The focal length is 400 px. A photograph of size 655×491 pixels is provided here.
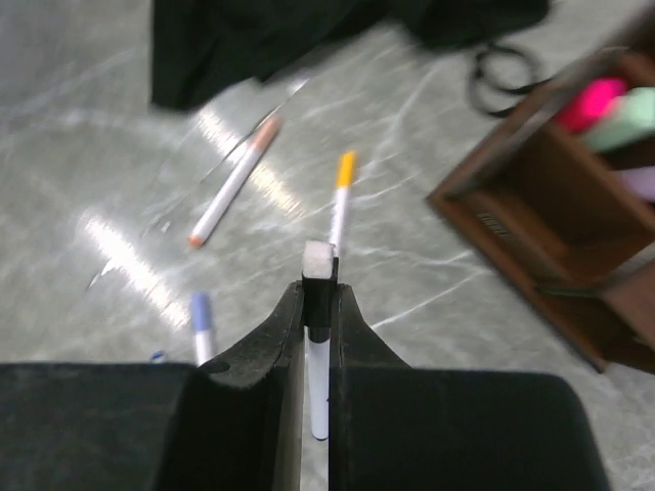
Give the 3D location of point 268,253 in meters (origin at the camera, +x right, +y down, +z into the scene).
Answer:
(-0.054, 0.008, 0.329)

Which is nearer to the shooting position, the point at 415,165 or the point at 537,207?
the point at 537,207

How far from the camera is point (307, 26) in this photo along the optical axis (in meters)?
0.315

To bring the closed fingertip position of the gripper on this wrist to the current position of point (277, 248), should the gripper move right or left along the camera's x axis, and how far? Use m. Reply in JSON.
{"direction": "left", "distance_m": 0.042}

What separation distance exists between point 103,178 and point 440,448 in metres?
0.365

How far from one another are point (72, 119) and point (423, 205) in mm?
302

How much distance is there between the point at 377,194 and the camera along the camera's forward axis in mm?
337

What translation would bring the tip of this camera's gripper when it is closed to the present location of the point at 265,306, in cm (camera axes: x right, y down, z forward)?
(-5.1, 3.3, 17.6)

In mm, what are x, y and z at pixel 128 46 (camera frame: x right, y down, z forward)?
(-176, -167, 339)

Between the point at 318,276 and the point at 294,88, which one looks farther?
the point at 294,88

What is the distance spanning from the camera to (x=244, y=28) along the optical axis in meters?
0.320

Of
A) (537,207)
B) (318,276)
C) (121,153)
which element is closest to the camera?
(318,276)

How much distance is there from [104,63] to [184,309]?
0.716 feet

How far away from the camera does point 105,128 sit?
1.090 feet

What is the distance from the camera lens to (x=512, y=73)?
351mm

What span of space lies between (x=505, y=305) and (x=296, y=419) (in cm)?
29.5

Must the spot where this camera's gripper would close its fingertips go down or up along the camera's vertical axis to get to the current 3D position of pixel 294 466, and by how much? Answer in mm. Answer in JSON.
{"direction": "down", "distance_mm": 24}

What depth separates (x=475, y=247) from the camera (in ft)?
1.080

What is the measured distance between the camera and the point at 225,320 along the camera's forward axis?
323mm

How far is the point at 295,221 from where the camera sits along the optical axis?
0.332 m

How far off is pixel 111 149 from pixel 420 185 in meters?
0.259

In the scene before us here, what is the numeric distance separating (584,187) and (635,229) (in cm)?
3.9

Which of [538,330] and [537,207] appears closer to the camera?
[537,207]

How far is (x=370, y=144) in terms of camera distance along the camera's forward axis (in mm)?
341

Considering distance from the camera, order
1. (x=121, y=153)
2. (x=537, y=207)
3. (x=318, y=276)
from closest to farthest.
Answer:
(x=318, y=276) < (x=537, y=207) < (x=121, y=153)

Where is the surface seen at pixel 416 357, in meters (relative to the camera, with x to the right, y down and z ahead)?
(0.066, 0.093, 0.327)

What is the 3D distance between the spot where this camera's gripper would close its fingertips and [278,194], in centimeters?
19.8
